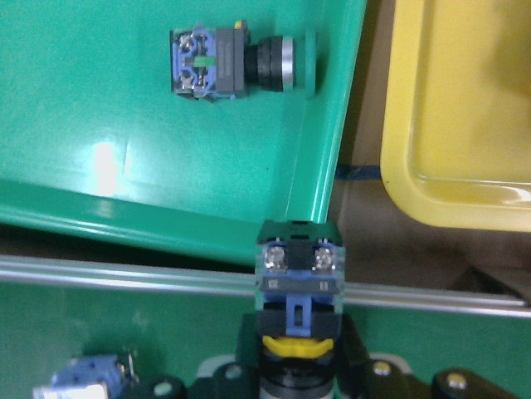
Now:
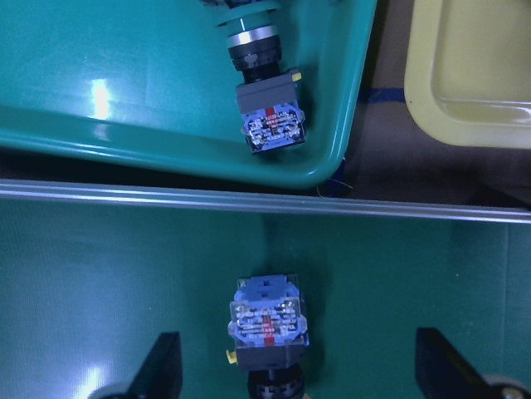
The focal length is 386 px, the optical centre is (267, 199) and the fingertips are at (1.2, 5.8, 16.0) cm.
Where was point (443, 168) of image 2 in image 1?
[427, 246]
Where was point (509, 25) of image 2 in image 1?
[486, 107]
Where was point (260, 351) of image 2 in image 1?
out of view
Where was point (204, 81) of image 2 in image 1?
[183, 156]
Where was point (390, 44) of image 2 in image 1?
[367, 124]
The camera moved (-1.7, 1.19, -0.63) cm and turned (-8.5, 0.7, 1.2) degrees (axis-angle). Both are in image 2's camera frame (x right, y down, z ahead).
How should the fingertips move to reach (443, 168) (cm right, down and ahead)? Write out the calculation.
In image 1: (427, 246)
Lens distortion: small
Without the rotation = (427, 246) rotated by (8.5, -0.7, -1.2) degrees = (421, 185)
Disparity in x = 421 − 443 = -22 px
Pixels from centre = 421 − 267 = 154 px
Depth = (focal length × move right − pixels from centre × move ahead) ÷ disparity = (386 × (-1.7) − 154 × (-0.63)) ÷ (-22) = (-656.2 − (-97.02)) ÷ (-22) = -559.18 ÷ (-22) = 25.4 cm
Right of the camera = (x − centre x) × depth ÷ focal length = (443 − 267) × 25.4 ÷ 386 = 11.6 cm
Down from the camera = (y − centre y) × depth ÷ focal length = (168 − 199) × 25.4 ÷ 386 = -2.0 cm
From the fingertips = (right, down, depth) − fingertips = (11.6, -2.0, 25.4) − (1.2, 5.8, 16.0) = (10.4, -7.8, 9.4) cm
Would closing now pinch that exact spot? no
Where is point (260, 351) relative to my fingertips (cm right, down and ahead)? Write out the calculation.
In image 1: out of view, so can't triangulate
Estimated depth ≈ 18.5 cm
Right of the camera = (x − centre x) × depth ÷ focal length = (260 − 267) × 18.5 ÷ 386 = -0.3 cm
Down from the camera = (y − centre y) × depth ÷ focal length = (351 − 199) × 18.5 ÷ 386 = 7.3 cm
From the fingertips = (right, down, depth) − fingertips = (-0.3, 7.3, 18.5) − (1.2, 5.8, 16.0) = (-1.5, 1.5, 2.5) cm
Would closing now pinch that exact spot? no
